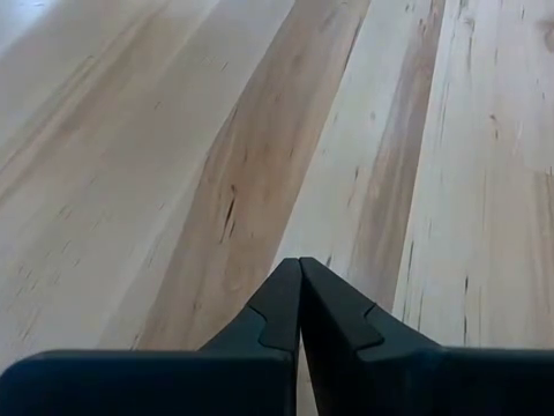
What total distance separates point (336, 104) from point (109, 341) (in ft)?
0.46

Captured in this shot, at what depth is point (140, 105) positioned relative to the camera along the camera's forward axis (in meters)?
0.18

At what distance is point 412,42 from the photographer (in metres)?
0.21

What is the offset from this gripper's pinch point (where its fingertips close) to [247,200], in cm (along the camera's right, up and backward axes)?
(-1.9, 2.3, -4.0)

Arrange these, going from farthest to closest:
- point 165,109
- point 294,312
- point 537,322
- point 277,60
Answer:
point 277,60, point 165,109, point 537,322, point 294,312

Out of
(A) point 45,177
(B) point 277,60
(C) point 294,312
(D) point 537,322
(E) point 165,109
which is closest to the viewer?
(C) point 294,312

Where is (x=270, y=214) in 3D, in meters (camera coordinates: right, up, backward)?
(-0.003, -0.002, -0.146)

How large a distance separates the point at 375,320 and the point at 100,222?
0.11 meters

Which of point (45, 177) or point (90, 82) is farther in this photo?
point (90, 82)

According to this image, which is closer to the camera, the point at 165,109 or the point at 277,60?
the point at 165,109

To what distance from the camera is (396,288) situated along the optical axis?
13.2cm

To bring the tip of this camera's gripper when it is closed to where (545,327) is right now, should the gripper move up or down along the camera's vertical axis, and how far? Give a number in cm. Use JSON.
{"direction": "down", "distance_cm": 2.0}

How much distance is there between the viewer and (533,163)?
165 mm

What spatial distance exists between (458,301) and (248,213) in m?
0.08

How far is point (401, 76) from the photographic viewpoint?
0.19 meters

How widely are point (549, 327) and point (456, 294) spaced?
3.1cm

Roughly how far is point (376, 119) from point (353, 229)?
0.203ft

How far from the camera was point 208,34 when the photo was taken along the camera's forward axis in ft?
0.68

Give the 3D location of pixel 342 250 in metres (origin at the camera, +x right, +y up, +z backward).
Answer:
(0.024, -0.016, -0.139)

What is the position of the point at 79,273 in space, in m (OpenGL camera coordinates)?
(-0.070, -0.023, -0.129)

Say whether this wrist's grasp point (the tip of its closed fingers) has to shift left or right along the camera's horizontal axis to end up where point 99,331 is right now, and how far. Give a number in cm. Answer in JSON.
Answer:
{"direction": "left", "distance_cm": 6.5}

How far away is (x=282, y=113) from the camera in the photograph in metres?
0.18

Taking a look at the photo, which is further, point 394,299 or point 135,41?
point 135,41

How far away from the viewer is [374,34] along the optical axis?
213 mm

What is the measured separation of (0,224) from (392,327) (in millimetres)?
146

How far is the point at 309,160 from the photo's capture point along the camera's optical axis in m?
0.16

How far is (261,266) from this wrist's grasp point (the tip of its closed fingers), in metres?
0.03
